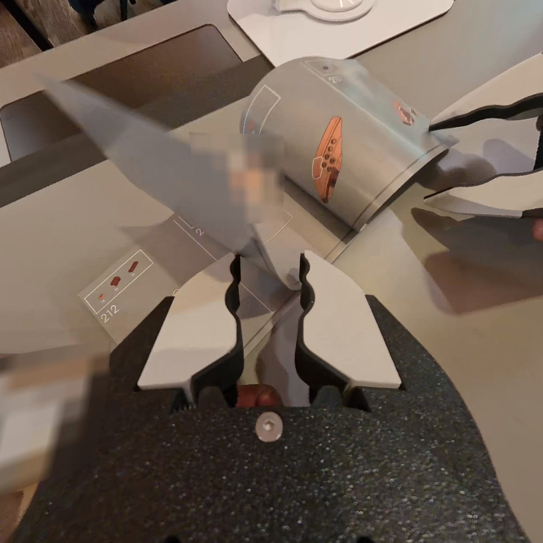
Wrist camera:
From the viewpoint of this photo, the point at (493, 318) is sixteen centimetres away.
From the lens, the point at (435, 432) is about five centimetres away.
Depth-wise, the point at (420, 272) exceeds the point at (265, 263) by six centimetres.
The point at (342, 53) sits twenty-four centimetres from the camera.
Weighing the point at (336, 162) against the point at (295, 216) for camera distance, the nearer is the point at (336, 162).
